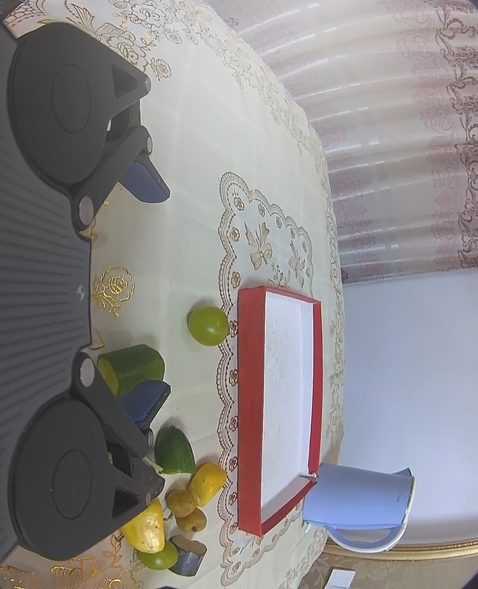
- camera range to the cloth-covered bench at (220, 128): 30.2 centimetres
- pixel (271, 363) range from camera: 34.5 centimetres
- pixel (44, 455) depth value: 4.0 centimetres
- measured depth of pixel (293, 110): 57.2 centimetres
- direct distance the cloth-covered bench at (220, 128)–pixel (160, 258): 20.1 centimetres
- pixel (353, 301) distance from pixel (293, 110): 102.9 centimetres
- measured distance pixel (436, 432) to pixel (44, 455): 132.8 centimetres
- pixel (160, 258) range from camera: 21.7 centimetres
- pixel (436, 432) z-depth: 82.6 centimetres
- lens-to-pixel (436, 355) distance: 97.3 centimetres
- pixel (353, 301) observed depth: 133.6 centimetres
